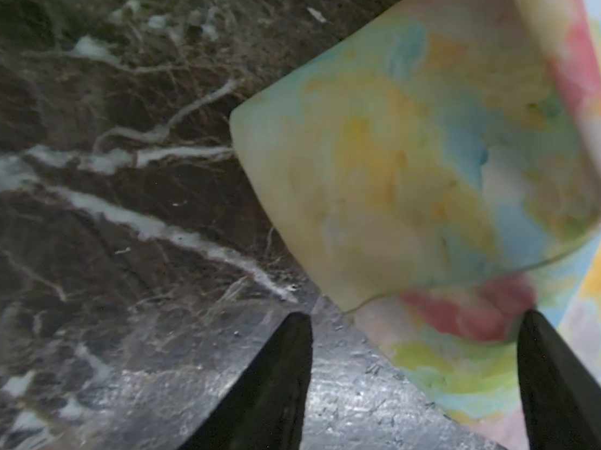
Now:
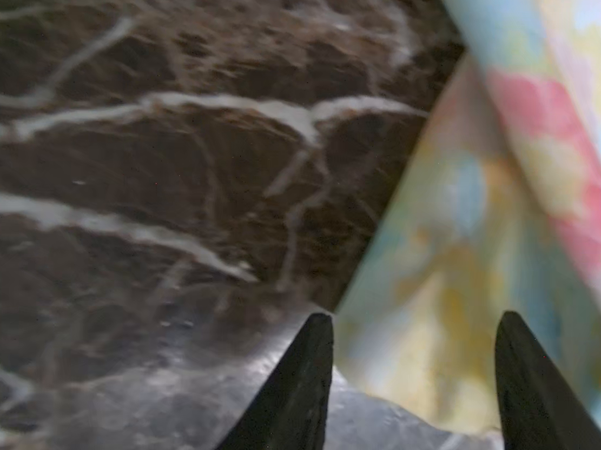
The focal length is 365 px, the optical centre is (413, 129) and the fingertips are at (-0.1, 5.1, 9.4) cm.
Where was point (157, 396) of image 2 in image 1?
[203, 393]
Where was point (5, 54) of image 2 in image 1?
[140, 99]
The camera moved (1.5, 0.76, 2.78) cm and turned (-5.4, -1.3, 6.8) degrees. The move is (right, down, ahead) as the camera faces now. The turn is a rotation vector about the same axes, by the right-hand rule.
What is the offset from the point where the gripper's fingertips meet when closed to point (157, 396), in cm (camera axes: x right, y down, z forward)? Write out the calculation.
In image 1: (203, 393)
Lens distortion: small
Corrected for the turn = (203, 393) rotated by (5.4, 1.3, -6.8) degrees = (255, 362)
Disparity in x = 255 - 157 = 98 px
Pixels from centre = 255 - 413 = -158 px
Depth = (focal length * move right - pixels from centre * move ahead) / disparity = (365 * 1.5 - (-158) * 2.78) / 98 = (547.5 - (-439.24)) / 98 = 986.74 / 98 = 10.1 cm
Right of the camera ~ -7.1 cm
Down from the camera ~ 6.9 cm
From the fingertips = (right, down, depth) - fingertips = (-7.1, 6.9, 10.1) - (-0.1, 5.1, 9.4) = (-7.0, 1.8, 0.7) cm
Between the fingers? no
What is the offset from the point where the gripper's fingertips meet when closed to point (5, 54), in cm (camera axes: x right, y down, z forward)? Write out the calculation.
In image 1: (140, 99)
Lens distortion: small
Corrected for the turn = (140, 99) rotated by (5.4, 1.3, -6.8) degrees = (147, 97)
Disparity in x = 147 - 5 = 142 px
Pixels from centre = 147 - 413 = -266 px
Depth = (focal length * move right - pixels from centre * move ahead) / disparity = (365 * 1.5 - (-266) * 2.78) / 142 = (547.5 - (-739.48)) / 142 = 1286.98 / 142 = 9.1 cm
Right of the camera = (x - centre x) * depth / focal length = (5 - 413) * 9.1 / 365 = -10.2 cm
Down from the camera = (y - centre y) * depth / focal length = (54 - 129) * 9.1 / 365 = -1.9 cm
From the fingertips = (right, down, depth) - fingertips = (-10.2, -1.9, 9.1) - (-0.1, 5.1, 9.4) = (-10.1, -7.0, -0.3) cm
Between the fingers? no
